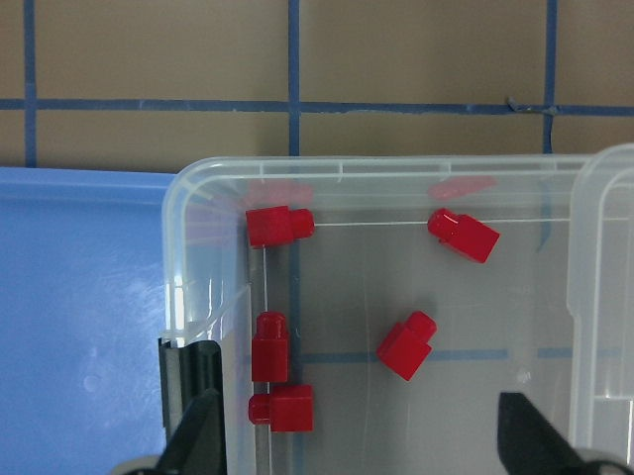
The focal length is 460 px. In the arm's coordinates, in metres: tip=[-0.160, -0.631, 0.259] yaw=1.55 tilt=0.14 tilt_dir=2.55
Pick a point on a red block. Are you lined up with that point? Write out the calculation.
Red block: at (284, 408)
Where the gripper would land: (314, 303)
Gap right in the picture ≈ -0.028 m
Gap up in the picture ≈ -0.084 m
Picture right, in the arm's axes = (cos(yaw), sin(yaw)) = (cos(1.55), sin(1.55)) = (0.021, 1.000)
Picture up, in the arm's axes = (-sin(yaw), cos(yaw)) = (-1.000, 0.021)
Move = gap right × picture right + gap up × picture up = -0.028 × (0.021, 1.000) + (-0.084) × (-1.000, 0.021) = (0.083, -0.030) m
New position = tip + move = (-0.160, -0.631) + (0.083, -0.030) = (-0.077, -0.661) m
Distance to move = √(0.083² + (-0.030)²) = 0.088 m
Lined up (within 0.02 m)? 0.088 ≥ 0.02, so no
